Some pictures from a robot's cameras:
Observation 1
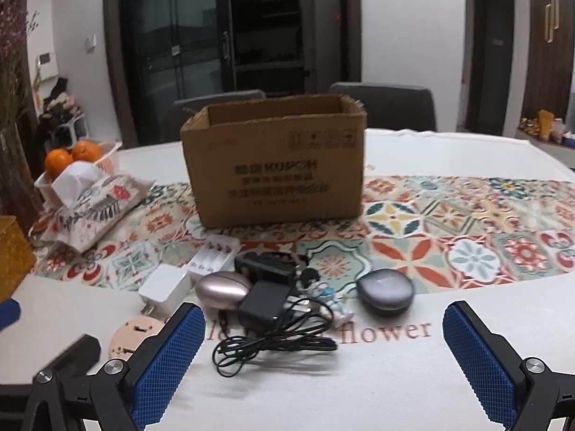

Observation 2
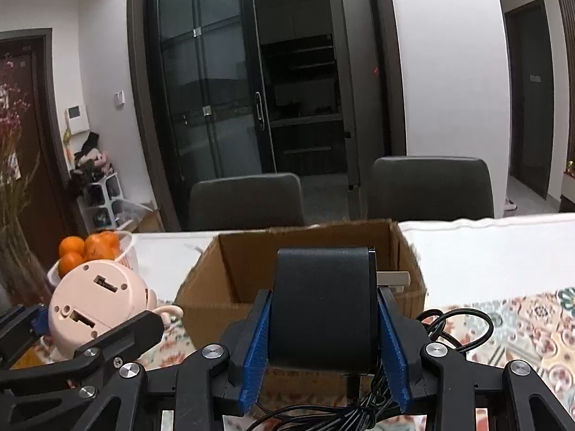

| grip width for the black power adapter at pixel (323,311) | 40 millimetres |
